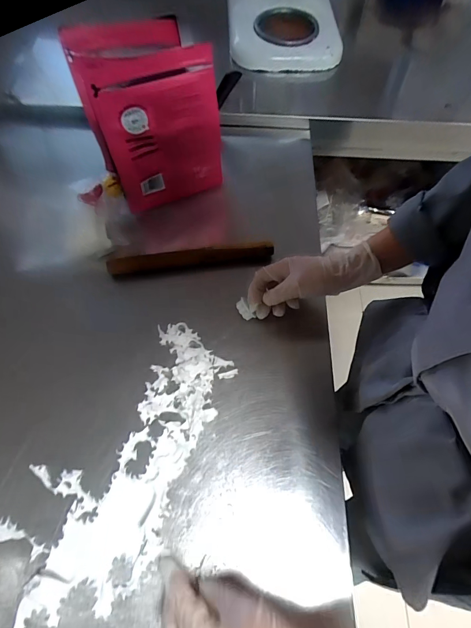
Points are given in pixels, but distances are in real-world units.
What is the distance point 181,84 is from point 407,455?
45.6 centimetres

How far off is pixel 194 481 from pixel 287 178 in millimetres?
583

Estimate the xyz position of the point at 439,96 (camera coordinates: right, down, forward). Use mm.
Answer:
(621, -663, 1068)

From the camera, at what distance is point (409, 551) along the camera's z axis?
31.2 cm

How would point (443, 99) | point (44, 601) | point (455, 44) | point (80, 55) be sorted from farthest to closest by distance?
point (443, 99), point (455, 44), point (80, 55), point (44, 601)

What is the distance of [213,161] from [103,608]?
22.56 inches

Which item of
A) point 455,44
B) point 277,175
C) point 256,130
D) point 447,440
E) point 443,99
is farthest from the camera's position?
point 443,99

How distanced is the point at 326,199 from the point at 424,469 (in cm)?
88.1

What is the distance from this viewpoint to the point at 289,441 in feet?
1.332

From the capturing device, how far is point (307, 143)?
665 millimetres

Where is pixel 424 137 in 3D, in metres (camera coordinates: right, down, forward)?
(0.353, -0.330, 0.654)

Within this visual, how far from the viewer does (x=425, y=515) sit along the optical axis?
296 mm

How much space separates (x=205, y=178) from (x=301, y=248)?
347 mm

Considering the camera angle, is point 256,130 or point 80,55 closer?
point 80,55

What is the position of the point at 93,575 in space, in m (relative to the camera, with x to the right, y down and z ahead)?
(-0.140, 0.257, 0.344)

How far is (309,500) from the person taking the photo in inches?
15.23

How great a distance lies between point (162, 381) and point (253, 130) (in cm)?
47.7

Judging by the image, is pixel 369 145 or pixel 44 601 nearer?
pixel 44 601

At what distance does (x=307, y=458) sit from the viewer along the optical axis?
15.75 inches

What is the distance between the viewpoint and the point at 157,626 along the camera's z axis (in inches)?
12.88

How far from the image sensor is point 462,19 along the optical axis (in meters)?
0.873

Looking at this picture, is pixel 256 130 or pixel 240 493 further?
pixel 256 130

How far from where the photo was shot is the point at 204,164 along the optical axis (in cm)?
53.8
